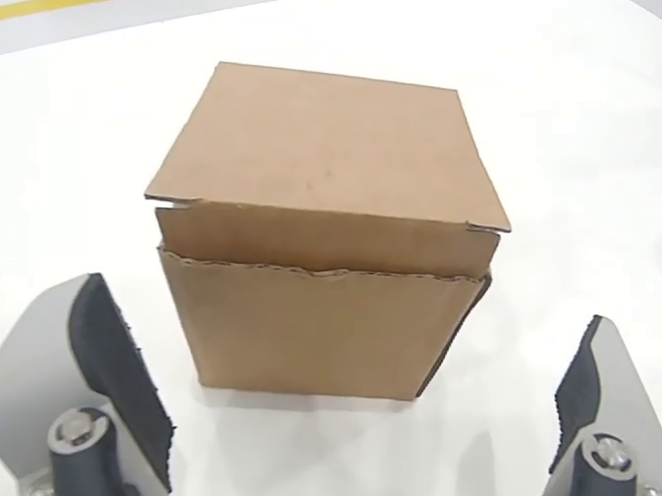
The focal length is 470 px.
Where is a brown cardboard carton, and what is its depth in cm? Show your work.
Location: (330, 216)
Endpoints: (158, 218), (493, 253)
Size in pixels = √((493 − 158)² + (253 − 218)²) = 337 px
True size ≈ 8.0 cm
Distance from the camera = focal length × true size ÷ size in pixels = 470 × 8.0 ÷ 337 = 11.2 cm
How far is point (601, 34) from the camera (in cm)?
37.6
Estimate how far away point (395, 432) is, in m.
0.177
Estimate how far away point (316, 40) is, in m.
0.322
